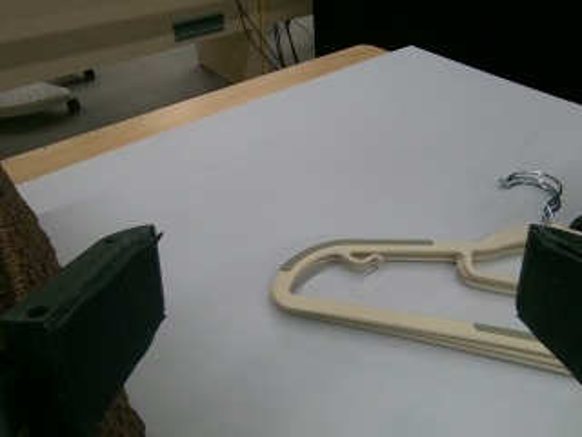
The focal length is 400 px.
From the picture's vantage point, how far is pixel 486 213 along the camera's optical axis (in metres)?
0.353

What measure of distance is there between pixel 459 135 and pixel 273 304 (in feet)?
1.019

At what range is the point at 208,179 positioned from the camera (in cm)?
39.5

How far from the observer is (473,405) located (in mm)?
229

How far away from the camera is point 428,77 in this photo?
0.570 meters

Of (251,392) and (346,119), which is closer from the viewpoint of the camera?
(251,392)

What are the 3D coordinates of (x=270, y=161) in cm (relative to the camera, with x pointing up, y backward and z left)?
(6.0, -41.7, 2.2)

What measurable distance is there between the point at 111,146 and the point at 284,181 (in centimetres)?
22.6

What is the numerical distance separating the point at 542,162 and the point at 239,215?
323 mm

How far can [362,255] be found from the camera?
0.316 meters

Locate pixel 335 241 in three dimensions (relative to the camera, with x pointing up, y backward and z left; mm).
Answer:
(-19, -325, -37)

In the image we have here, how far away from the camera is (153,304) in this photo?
89mm

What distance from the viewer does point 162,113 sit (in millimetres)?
530

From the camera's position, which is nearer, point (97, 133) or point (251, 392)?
point (251, 392)

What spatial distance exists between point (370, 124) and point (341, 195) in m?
0.140

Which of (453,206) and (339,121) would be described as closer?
(453,206)

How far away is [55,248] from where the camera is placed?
0.326 meters

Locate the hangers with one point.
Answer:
(386, 308)
